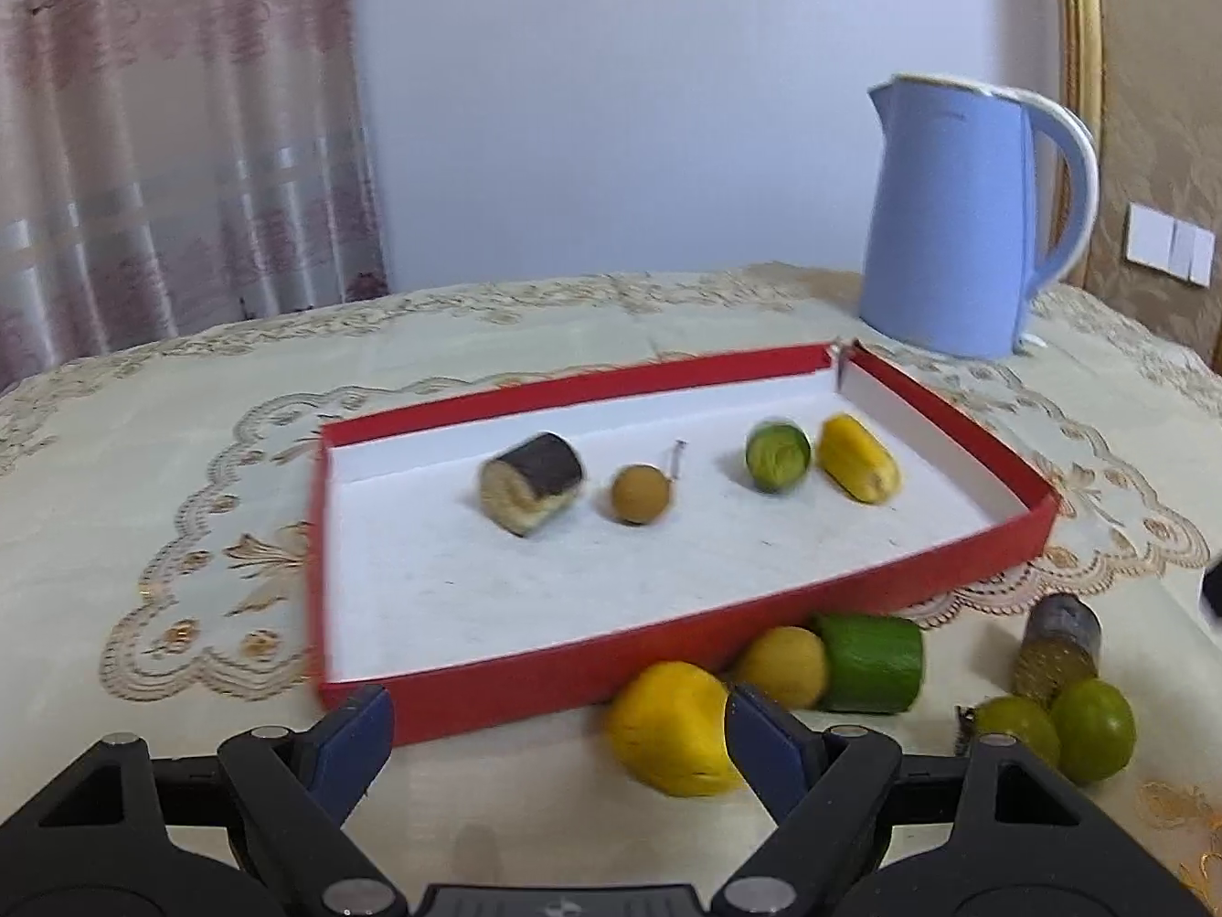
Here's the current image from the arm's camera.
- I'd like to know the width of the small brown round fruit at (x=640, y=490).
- 27 mm wide.
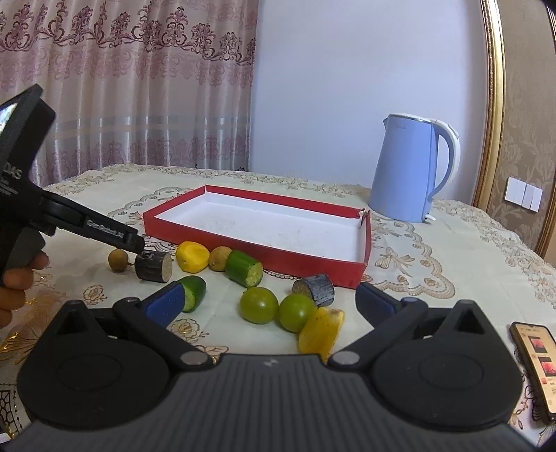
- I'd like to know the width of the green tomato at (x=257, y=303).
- 36 mm wide.
